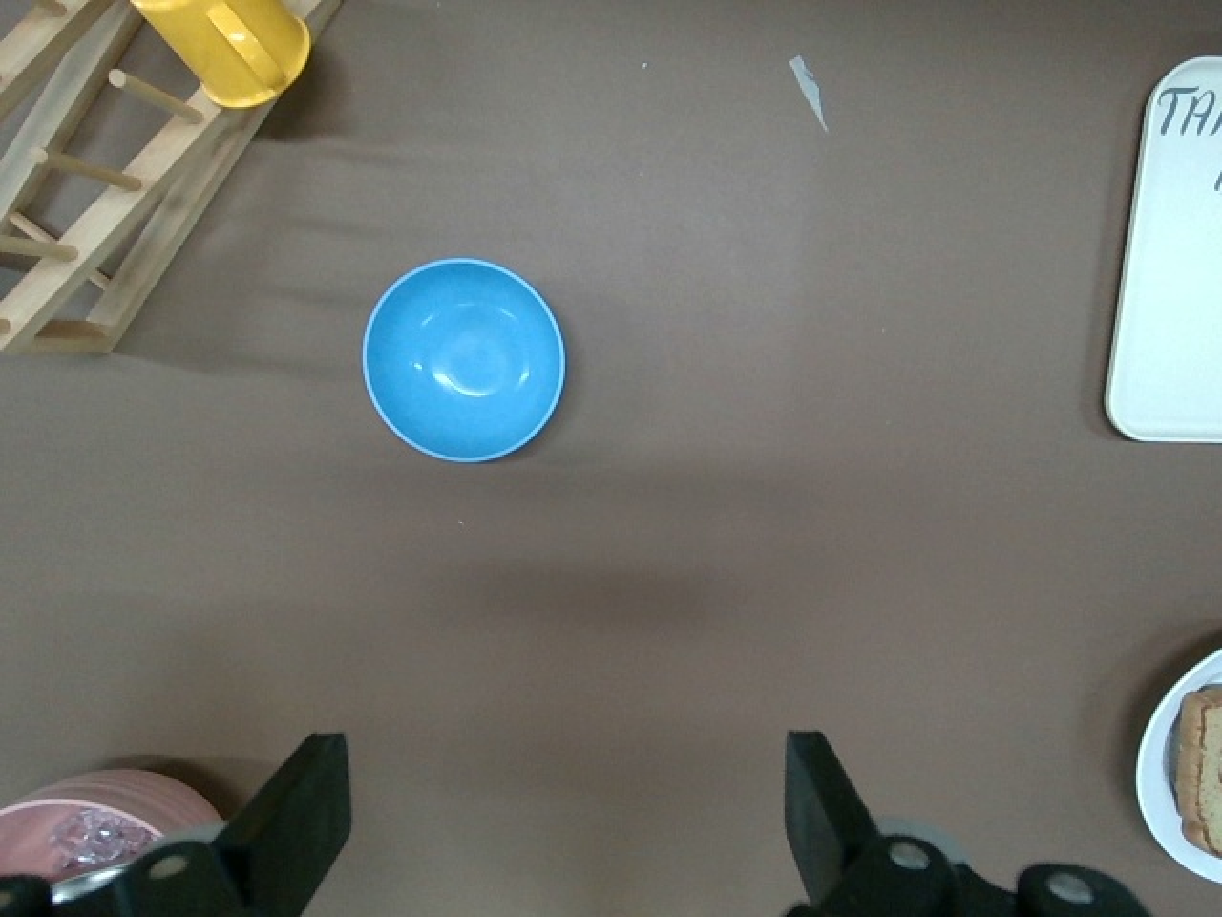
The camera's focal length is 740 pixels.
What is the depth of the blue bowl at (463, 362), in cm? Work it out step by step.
Physical size ≈ 13.7 cm
Opposite edges: (464, 258), (464, 461)
Apparent size = 461 - 258 = 203 px
Distance = focal length · physical size / apparent size = 740 · 13.7 / 203 = 49.9 cm
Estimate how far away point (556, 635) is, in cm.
57.9
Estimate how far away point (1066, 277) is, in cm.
53.2
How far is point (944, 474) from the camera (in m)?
0.557
